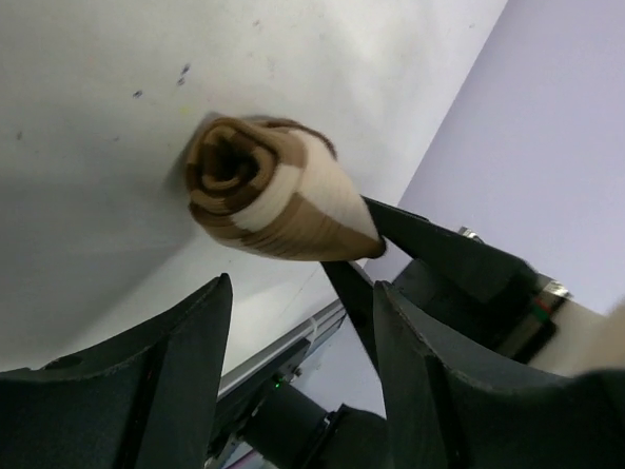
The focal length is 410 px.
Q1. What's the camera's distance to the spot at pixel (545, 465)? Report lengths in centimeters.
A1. The depth is 4.2cm.

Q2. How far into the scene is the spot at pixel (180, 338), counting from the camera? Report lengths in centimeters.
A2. I'd estimate 9.4cm.

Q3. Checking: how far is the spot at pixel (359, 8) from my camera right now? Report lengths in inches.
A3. 7.4in or so.

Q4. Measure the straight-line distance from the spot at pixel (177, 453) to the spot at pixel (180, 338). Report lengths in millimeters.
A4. It comes to 26mm.

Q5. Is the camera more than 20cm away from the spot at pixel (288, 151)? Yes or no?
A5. no

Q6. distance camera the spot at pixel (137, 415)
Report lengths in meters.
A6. Approximately 0.073m.

